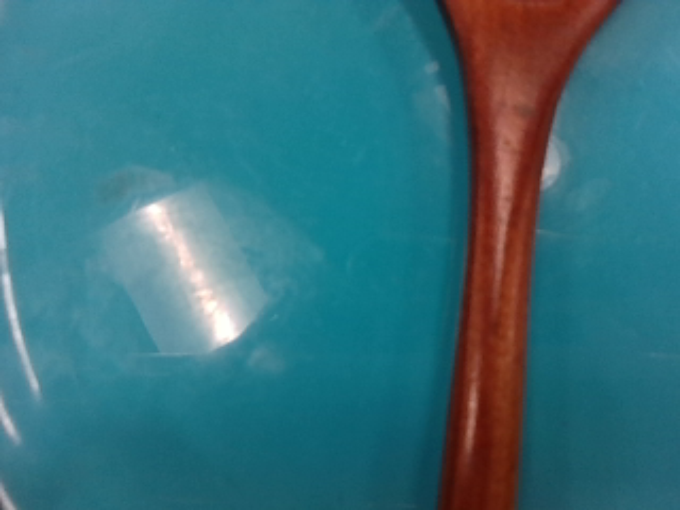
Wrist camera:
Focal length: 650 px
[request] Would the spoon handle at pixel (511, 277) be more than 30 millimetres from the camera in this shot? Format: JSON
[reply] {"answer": true}
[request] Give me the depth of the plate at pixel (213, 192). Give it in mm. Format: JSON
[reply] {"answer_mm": 90}
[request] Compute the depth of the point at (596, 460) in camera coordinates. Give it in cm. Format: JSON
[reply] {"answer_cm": 8.6}
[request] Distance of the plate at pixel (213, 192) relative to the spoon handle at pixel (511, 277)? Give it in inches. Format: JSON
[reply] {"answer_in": 1.6}
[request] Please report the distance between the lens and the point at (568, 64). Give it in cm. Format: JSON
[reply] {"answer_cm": 8.2}
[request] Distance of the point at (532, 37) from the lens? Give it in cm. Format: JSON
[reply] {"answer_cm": 8.1}
